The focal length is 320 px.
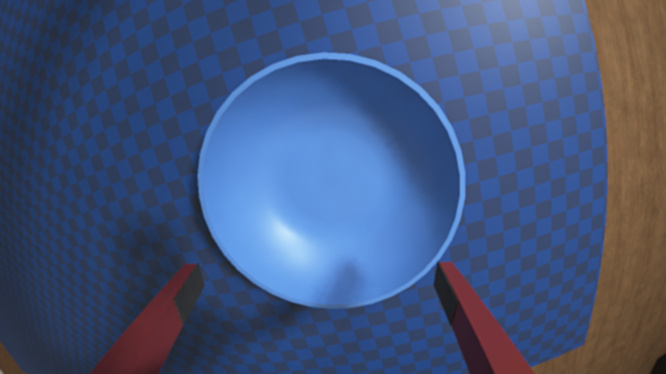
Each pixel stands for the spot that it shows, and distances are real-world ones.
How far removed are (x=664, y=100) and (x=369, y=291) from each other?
127.5cm

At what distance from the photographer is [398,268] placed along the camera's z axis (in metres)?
0.185

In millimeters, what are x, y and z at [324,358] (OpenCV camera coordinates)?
(-8, 149, 251)

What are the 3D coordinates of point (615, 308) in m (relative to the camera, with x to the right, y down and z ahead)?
(1.196, 0.513, 0.914)

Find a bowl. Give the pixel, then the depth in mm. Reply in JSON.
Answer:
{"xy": [331, 180], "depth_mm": 196}

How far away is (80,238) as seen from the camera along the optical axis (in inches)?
9.26

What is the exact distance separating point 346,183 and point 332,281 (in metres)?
0.062

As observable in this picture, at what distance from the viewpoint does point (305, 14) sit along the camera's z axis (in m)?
0.170

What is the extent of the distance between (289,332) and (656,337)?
82.06 inches

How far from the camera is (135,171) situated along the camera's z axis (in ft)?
0.686

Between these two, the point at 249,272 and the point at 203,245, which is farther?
the point at 203,245

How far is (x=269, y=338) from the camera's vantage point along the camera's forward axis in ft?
0.812

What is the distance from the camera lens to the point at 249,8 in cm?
17.0

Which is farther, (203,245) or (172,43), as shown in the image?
(203,245)

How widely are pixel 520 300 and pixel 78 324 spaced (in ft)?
1.557

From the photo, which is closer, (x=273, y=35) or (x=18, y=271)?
(x=273, y=35)

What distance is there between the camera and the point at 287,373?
0.261 m

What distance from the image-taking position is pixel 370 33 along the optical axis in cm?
17.1
